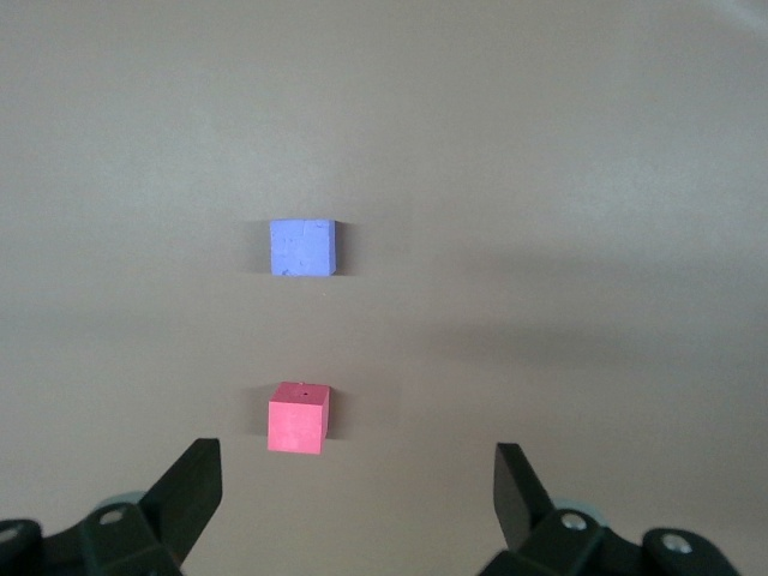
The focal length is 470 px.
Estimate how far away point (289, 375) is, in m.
0.57
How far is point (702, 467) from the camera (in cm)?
58.6
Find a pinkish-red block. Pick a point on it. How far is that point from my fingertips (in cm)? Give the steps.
Where the fingertips would meet: at (358, 468), depth ≈ 16.4 cm
Pinkish-red block: at (297, 405), depth ≈ 51.6 cm
Ahead = object depth - fingertip depth = 51.6 - 16.4 = 35.2 cm
Right of the fingertips ≈ -9.1 cm
Down from the fingertips ≈ 6.2 cm
Straight-line distance = sqrt(ahead^2 + right^2 + down^2) = sqrt(35.2^2 + (-9.1)^2 + 6.2^2) = 36.9 cm
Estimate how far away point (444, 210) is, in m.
0.54
